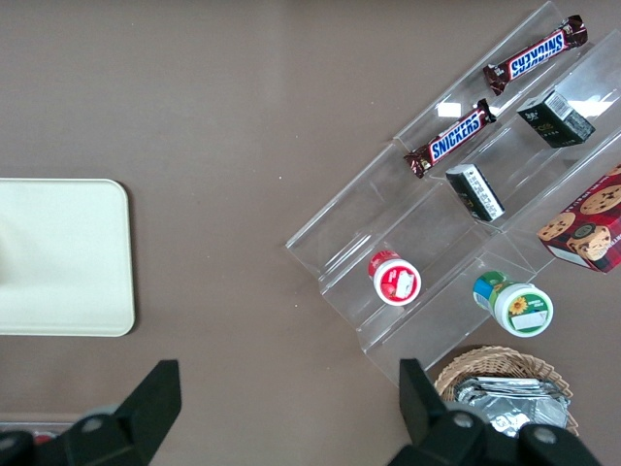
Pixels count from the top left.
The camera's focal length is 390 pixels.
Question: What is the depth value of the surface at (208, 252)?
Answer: approx. 0.607 metres

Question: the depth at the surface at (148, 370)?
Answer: approx. 0.684 metres

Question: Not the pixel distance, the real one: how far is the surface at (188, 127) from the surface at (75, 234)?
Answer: approx. 0.247 metres

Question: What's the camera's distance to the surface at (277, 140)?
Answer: approx. 0.581 metres

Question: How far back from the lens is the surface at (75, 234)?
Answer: approx. 0.607 metres

